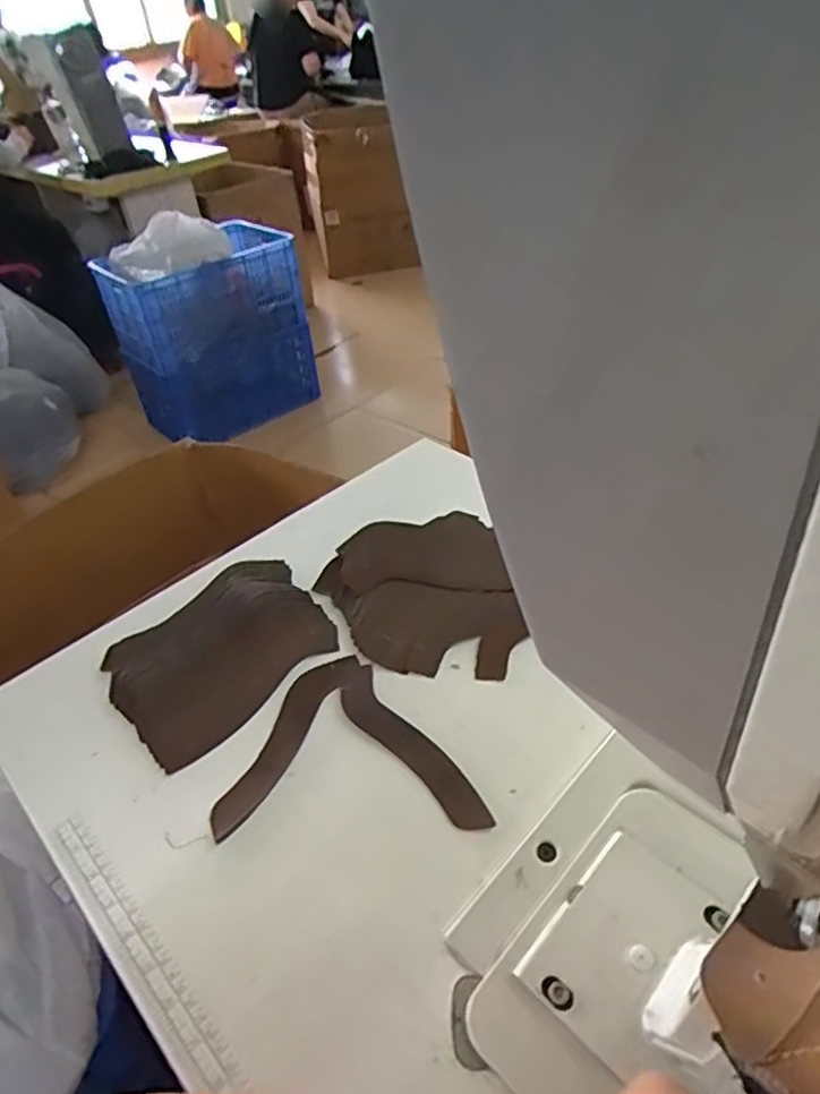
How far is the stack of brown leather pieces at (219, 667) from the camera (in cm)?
56.7
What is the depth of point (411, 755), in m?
0.489
